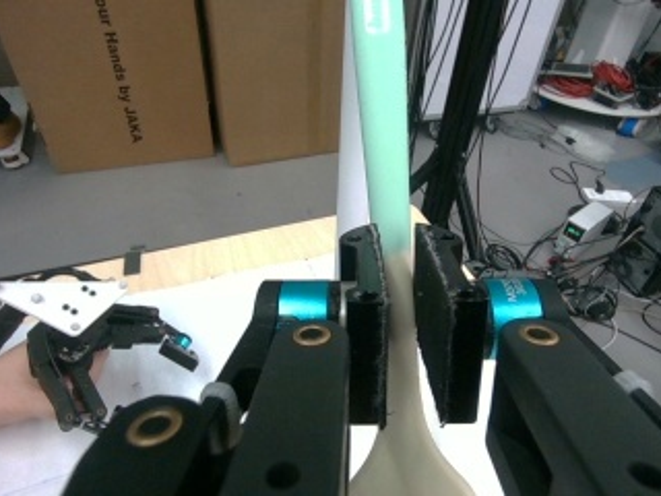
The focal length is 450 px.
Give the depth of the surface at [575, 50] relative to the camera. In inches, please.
98.5 in
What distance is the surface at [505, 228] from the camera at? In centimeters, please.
174.2 cm
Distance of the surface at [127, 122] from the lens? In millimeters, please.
1740 mm
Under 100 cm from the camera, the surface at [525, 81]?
No
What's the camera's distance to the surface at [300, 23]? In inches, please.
63.2 in
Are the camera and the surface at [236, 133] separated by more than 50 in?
Yes
